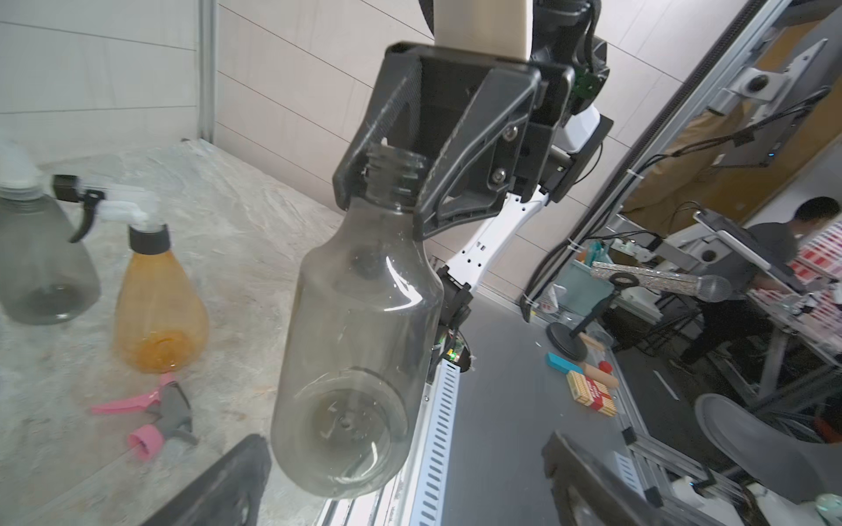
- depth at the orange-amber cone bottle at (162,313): 33.3cm
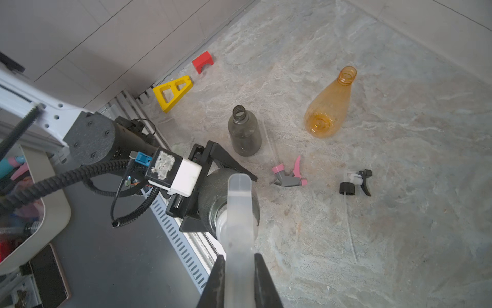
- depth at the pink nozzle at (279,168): 43.6cm
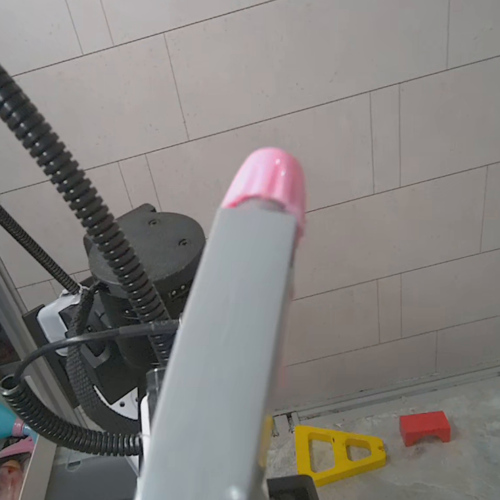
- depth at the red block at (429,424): 62.2cm
